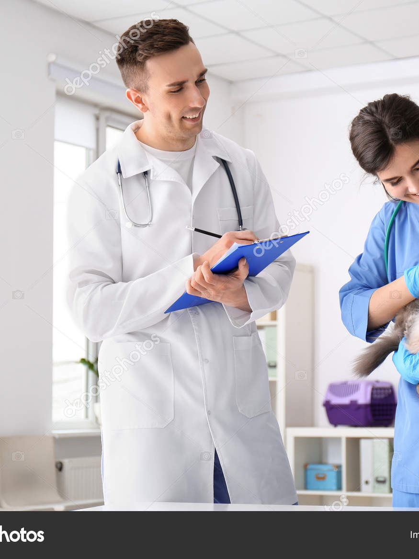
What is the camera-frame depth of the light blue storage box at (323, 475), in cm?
547.3
